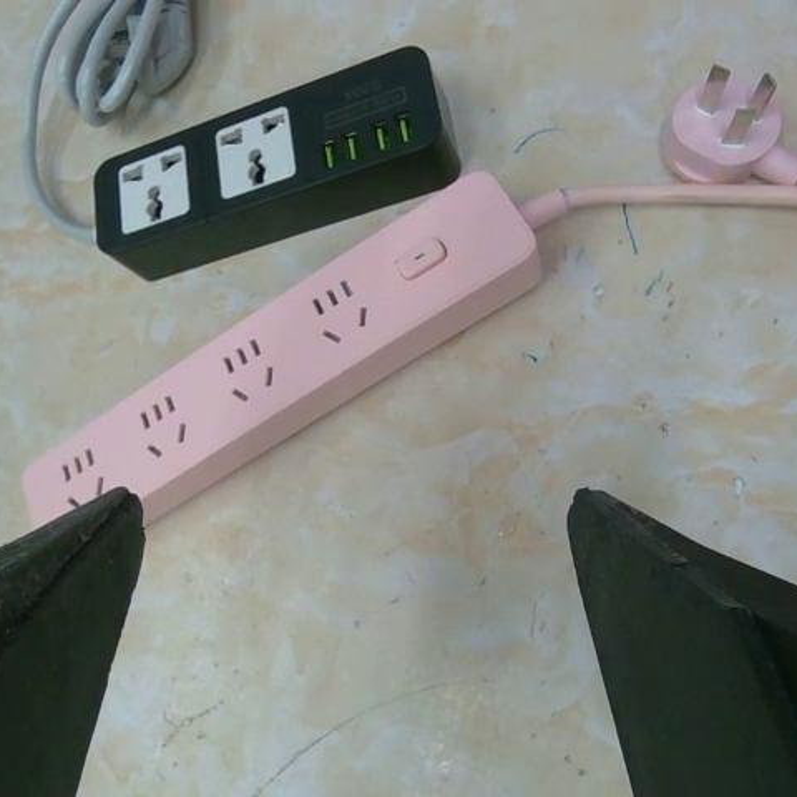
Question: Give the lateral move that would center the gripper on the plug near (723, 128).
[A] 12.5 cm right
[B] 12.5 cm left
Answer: [A]

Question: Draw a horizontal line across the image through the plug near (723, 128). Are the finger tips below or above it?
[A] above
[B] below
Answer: [B]

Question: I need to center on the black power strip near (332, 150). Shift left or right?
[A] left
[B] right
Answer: [A]

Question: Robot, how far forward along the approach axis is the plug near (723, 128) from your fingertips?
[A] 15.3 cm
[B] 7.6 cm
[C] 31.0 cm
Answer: [A]

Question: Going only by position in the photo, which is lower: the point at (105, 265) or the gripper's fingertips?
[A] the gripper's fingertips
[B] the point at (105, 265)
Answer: [A]

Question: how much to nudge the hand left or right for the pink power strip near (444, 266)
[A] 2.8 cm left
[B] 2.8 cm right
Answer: [B]

